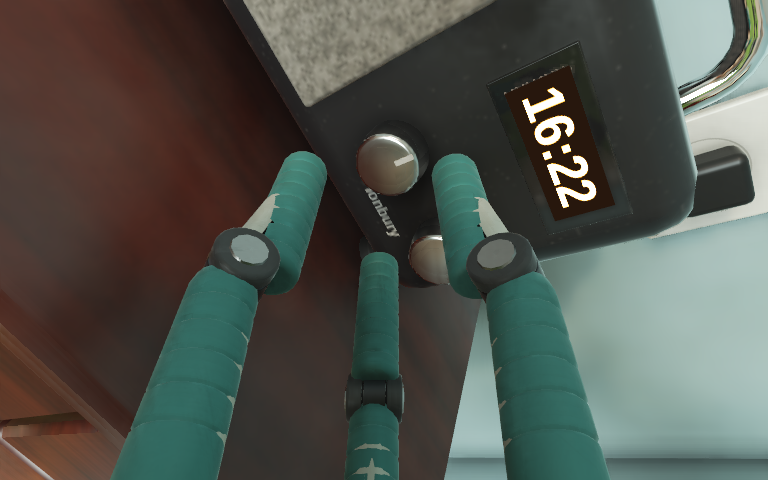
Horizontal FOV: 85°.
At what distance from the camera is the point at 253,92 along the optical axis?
194 millimetres

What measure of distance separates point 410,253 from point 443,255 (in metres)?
0.015

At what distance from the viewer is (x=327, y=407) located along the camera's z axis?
181 mm

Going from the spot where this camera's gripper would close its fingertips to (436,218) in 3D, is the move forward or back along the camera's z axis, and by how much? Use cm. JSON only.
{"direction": "forward", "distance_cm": 5.4}

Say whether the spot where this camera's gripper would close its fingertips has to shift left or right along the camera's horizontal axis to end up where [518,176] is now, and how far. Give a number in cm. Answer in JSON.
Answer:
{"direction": "right", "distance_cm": 5.5}

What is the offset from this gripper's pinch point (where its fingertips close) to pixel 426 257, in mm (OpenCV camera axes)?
(20, 11, 50)

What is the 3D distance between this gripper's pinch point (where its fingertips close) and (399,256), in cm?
7.7

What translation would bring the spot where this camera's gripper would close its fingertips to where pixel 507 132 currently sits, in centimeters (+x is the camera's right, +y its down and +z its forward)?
(4.8, -3.6, 2.6)

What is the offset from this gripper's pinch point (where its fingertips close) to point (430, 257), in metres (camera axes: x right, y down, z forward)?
(0.022, 0.011, 0.049)

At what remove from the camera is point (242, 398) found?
0.148 metres

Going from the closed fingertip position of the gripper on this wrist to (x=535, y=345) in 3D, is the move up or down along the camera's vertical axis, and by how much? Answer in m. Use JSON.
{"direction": "down", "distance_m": 0.021}

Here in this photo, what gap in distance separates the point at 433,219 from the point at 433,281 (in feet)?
0.090

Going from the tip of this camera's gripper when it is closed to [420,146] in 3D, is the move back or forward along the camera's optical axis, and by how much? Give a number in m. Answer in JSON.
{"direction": "forward", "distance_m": 0.032}

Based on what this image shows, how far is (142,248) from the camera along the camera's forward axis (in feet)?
0.435

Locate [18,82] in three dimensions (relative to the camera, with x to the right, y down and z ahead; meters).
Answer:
(-0.101, -0.043, 0.116)

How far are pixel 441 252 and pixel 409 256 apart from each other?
15 mm

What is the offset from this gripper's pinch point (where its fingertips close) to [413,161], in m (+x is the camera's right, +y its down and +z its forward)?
(0.013, -0.026, 0.028)

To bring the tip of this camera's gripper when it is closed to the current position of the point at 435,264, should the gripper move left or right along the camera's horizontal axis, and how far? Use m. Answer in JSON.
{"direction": "right", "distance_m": 0.024}

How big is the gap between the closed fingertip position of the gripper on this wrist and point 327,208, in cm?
9.4

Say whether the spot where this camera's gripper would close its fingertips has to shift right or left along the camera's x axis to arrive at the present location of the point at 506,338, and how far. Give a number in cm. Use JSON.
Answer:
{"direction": "right", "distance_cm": 2.3}
